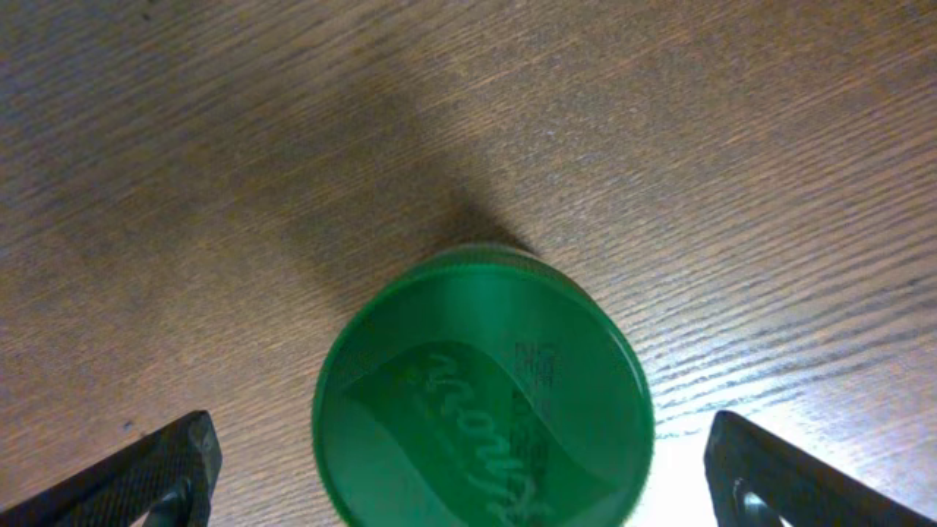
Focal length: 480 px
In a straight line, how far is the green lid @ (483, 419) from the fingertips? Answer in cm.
Around 0.8 cm
